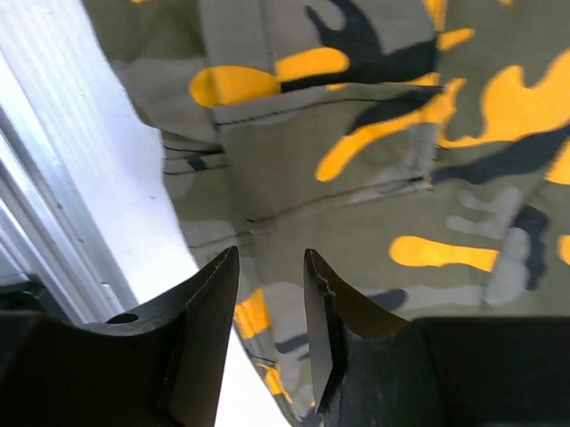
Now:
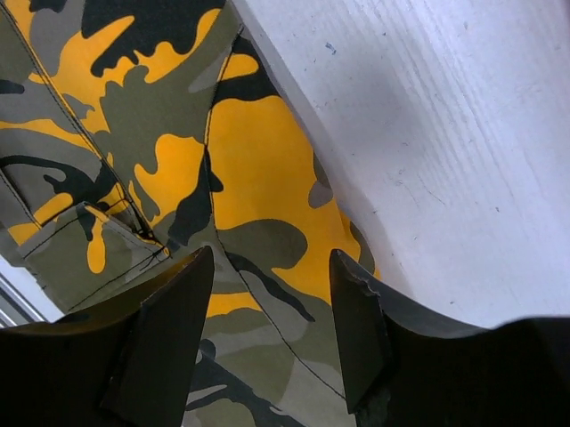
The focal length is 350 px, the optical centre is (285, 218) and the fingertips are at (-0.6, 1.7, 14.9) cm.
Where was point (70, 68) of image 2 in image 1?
out of view
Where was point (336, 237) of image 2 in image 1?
out of view
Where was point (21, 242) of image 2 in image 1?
[232, 98]
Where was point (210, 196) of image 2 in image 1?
[564, 141]
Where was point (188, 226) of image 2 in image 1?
[507, 164]
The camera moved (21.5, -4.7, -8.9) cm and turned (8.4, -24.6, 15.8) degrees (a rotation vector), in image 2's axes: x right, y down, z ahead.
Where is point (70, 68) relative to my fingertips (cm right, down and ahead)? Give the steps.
Same point in image 1: out of view, so can't triangulate
Estimated depth ≈ 19.4 cm
Right of the camera ≈ -12.1 cm
Down from the camera ≈ -8.4 cm
From the fingertips = (right, down, depth) − fingertips = (-12.1, -8.4, 19.4) − (-0.6, 1.7, 14.9) = (-11.5, -10.1, 4.5) cm
Would the fingertips close on that exact spot? no
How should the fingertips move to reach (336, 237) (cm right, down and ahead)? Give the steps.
Same point in image 1: out of view, so can't triangulate
Estimated depth ≈ 19.0 cm
Right of the camera = (x − centre x) × depth ÷ focal length = (336 − 285) × 19.0 ÷ 350 = 2.8 cm
Down from the camera = (y − centre y) × depth ÷ focal length = (237 − 218) × 19.0 ÷ 350 = 1.0 cm
From the fingertips = (right, down, depth) − fingertips = (2.8, 1.0, 19.0) − (-0.6, 1.7, 14.9) = (3.4, -0.7, 4.1) cm
Would the fingertips close on that exact spot? no
